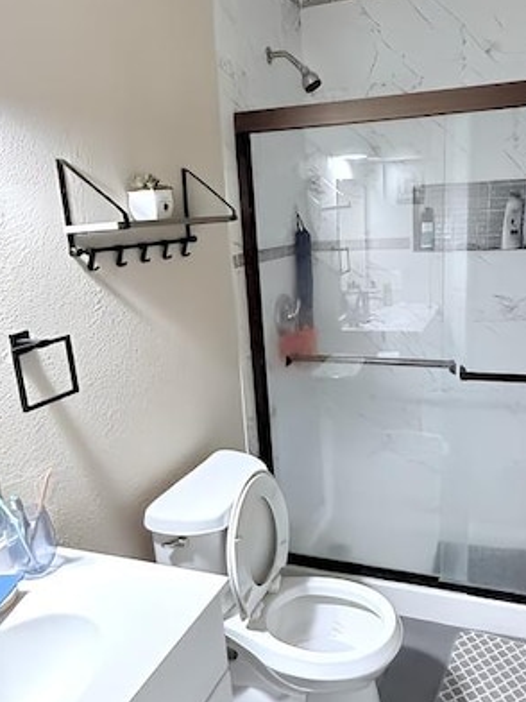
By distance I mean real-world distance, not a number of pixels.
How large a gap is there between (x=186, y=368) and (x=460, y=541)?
1.31 m

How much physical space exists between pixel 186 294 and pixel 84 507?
0.68 meters

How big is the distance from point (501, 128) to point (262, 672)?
73.3 inches

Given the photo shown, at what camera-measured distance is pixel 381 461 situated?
255 centimetres

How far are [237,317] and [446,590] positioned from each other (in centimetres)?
128

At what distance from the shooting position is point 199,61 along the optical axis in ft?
6.33

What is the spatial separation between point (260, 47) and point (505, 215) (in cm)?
103

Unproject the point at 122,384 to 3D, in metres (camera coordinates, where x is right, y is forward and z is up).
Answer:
(-0.35, 1.65, -0.09)

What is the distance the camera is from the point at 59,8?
1.44 meters

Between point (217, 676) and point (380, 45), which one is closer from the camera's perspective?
point (217, 676)

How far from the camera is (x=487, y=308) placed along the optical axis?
7.60ft

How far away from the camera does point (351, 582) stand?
1937 millimetres

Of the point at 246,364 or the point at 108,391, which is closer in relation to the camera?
the point at 108,391

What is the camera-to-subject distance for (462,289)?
7.64 feet

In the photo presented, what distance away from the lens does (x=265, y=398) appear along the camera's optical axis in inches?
94.7

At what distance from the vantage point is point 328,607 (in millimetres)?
1945

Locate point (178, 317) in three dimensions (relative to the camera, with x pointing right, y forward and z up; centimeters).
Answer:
(-24, 187, 9)

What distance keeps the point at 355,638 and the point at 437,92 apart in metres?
1.64

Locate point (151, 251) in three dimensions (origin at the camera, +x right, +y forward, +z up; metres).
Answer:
(-0.29, 1.74, 0.26)

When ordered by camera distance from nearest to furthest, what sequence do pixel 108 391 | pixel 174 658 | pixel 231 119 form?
pixel 174 658, pixel 108 391, pixel 231 119

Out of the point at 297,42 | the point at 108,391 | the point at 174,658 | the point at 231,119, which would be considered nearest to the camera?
the point at 174,658

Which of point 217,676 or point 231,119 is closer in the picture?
point 217,676

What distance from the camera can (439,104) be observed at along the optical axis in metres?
1.96
